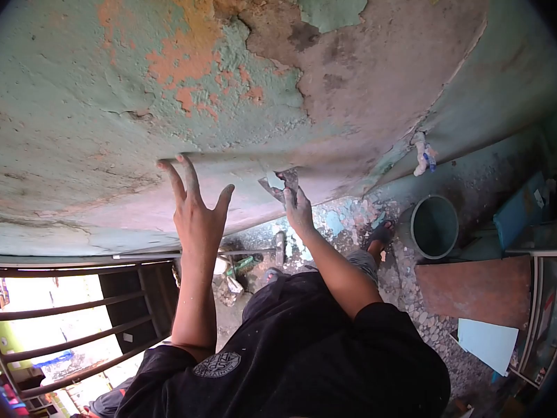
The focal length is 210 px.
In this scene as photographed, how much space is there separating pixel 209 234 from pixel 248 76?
8.30 inches

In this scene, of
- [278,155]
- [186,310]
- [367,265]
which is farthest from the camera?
[367,265]

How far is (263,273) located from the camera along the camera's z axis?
1.51m

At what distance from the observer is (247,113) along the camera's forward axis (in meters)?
0.23

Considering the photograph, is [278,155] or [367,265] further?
[367,265]

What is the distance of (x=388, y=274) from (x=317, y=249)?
109.9 centimetres

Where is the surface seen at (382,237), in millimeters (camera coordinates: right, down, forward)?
(680, 185, 1275)

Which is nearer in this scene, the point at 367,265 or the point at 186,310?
the point at 186,310

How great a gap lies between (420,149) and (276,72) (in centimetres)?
43.9

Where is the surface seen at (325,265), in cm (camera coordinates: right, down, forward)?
(10.9, 12.8, 46.9)

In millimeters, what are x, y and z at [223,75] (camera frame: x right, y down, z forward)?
(-49, -122, 164)

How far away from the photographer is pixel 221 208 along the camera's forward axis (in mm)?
319

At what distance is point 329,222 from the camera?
1377 millimetres

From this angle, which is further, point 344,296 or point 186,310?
point 344,296

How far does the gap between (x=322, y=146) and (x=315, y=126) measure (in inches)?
3.87

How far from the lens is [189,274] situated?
29.1 cm

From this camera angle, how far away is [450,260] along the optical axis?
1.05m

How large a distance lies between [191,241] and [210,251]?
3.2 centimetres

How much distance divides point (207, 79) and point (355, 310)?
45.9 cm

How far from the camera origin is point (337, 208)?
1363 millimetres

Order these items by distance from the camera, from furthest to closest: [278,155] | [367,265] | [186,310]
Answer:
[367,265], [278,155], [186,310]

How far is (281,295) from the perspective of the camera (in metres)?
0.48

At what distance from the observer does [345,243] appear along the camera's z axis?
1.35 metres
